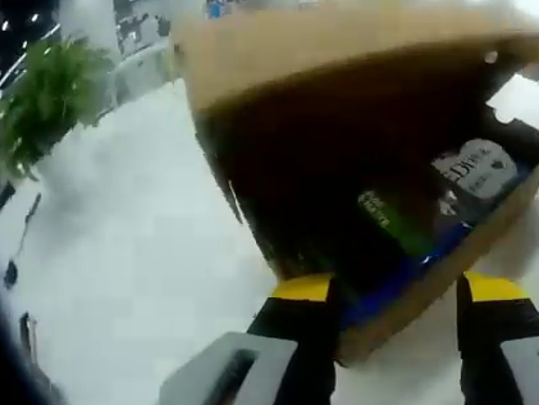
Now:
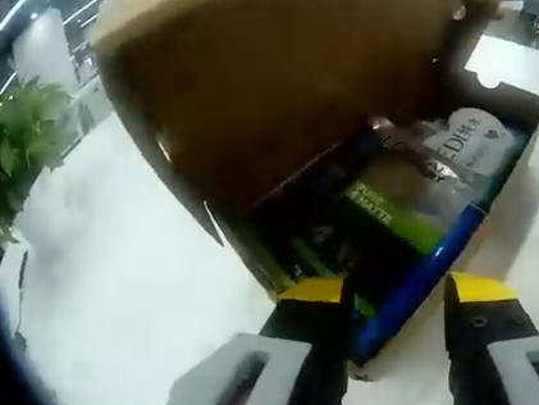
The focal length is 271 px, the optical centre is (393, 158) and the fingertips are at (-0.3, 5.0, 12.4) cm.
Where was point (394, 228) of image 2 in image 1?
[390, 231]
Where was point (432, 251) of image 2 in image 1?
[421, 256]
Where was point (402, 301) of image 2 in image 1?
[386, 291]
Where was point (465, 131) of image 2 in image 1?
[473, 159]
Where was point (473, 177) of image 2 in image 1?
[470, 199]
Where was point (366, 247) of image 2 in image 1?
[364, 244]
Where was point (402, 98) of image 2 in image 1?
[426, 127]
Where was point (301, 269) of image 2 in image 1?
[303, 257]
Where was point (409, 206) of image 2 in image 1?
[409, 217]
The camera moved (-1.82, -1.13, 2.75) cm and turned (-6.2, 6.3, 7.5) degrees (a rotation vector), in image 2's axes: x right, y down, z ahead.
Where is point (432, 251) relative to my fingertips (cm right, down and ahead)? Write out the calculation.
In image 1: (421, 256)
Lens distortion: small
Corrected for the turn = (421, 256) rotated by (6.2, -6.3, -7.5) degrees = (401, 221)
Disparity in x = 401 - 432 = -31 px
Pixels from centre = 401 - 393 = 8 px
Depth = (focal length × move right - pixels from centre × move ahead) / disparity = (271 × (-1.82) - 8 × 2.75) / (-31) = (-493.22 - 22) / (-31) = -515.22 / (-31) = 16.6 cm
Right of the camera ≈ 2.5 cm
Down from the camera ≈ 6.0 cm
From the fingertips = (right, down, depth) - fingertips = (2.5, 6.0, 16.6) - (-0.3, 5.0, 12.4) = (2.8, 1.0, 4.2) cm
Between the fingers? no
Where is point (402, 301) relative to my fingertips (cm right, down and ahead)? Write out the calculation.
In image 1: (386, 291)
Lens distortion: significant, but it mostly cancels in the depth
Corrected for the turn = (386, 291) rotated by (6.2, -6.3, -7.5) degrees = (372, 259)
Disparity in y = 259 - 301 = -42 px
Pixels from centre = 259 - 158 = 101 px
Depth = (focal length × move down - pixels from centre × move ahead) / disparity = (271 × (-1.13) - 101 × 2.75) / (-42) = (-306.23 - 277.75) / (-42) = -583.98 / (-42) = 13.9 cm
Right of the camera ≈ 0.5 cm
Down from the camera ≈ 8.2 cm
From the fingertips = (right, down, depth) - fingertips = (0.5, 8.2, 13.9) - (-0.3, 5.0, 12.4) = (0.8, 3.2, 1.5) cm
Between the fingers? no
